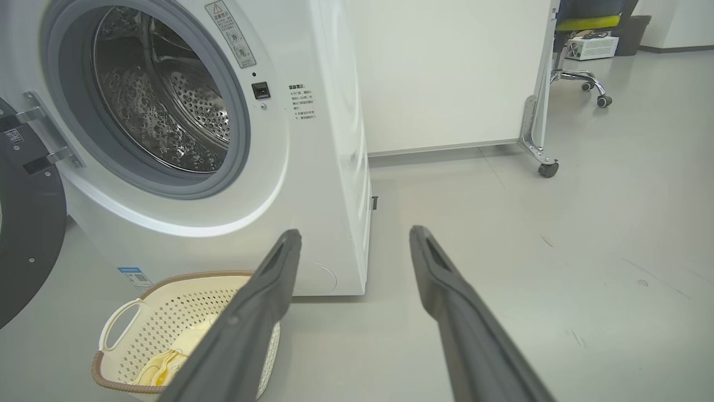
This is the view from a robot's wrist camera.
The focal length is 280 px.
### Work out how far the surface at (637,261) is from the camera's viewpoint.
0.587 m

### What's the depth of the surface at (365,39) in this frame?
0.866 m

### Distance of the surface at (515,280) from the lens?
0.599 m

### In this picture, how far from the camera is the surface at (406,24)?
0.836 m

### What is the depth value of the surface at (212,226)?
0.540 m

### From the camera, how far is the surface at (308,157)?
0.415 m

